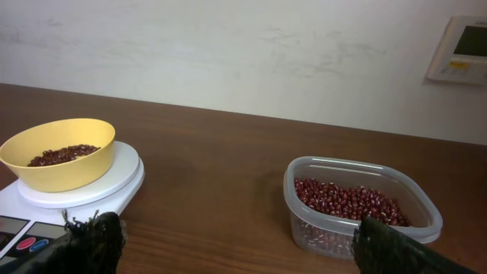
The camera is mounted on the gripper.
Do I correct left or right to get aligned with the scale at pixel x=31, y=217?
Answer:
left
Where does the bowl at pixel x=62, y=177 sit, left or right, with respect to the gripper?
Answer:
left
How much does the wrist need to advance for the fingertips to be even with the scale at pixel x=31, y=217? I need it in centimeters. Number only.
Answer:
14
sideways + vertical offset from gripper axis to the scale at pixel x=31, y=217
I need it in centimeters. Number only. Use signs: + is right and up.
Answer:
(-24, -12)
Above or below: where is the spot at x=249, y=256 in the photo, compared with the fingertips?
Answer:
below
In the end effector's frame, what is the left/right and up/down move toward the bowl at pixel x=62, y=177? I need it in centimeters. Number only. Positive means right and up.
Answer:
(-20, -8)
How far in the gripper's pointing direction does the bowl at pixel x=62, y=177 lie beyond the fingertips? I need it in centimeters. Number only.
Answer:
15
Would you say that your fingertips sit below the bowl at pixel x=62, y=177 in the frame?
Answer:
yes
